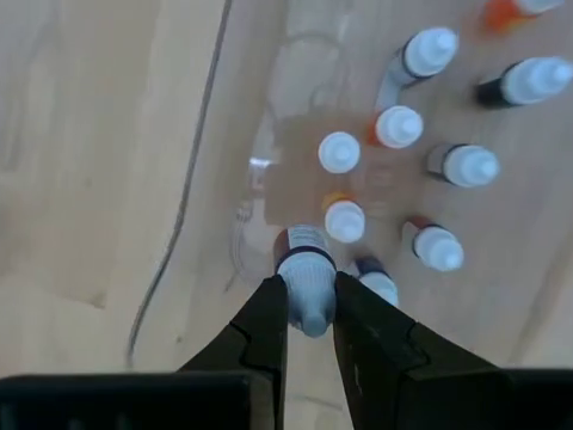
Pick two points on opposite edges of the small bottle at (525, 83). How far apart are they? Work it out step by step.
Real size: about 1.6 cm
Edges: (519, 63), (532, 102)
Size in the image = sqrt((532 - 519)^2 + (102 - 63)^2) = 41 px
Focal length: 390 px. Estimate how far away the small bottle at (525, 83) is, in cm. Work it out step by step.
Depth = focal length * real size / size in the image = 390 * 1.6 / 41 = 15.2 cm
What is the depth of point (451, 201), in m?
0.197
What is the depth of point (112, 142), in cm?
20.6
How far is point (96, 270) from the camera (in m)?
0.223
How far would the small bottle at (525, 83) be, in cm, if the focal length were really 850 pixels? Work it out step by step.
Depth = focal length * real size / size in the image = 850 * 1.6 / 41 = 33.2 cm
